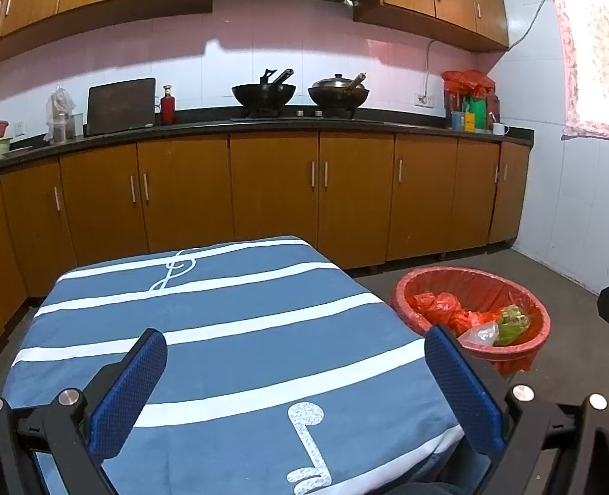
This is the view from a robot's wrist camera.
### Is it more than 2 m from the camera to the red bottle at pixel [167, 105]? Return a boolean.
false

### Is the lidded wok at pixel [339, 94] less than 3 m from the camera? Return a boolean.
true

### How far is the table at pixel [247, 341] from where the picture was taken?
0.37 m

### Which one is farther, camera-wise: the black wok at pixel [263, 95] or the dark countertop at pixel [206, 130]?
the black wok

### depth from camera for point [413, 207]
1.51 m

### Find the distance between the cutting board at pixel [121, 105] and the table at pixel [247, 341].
1.63 m

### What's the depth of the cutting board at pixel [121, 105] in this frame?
1.36 m

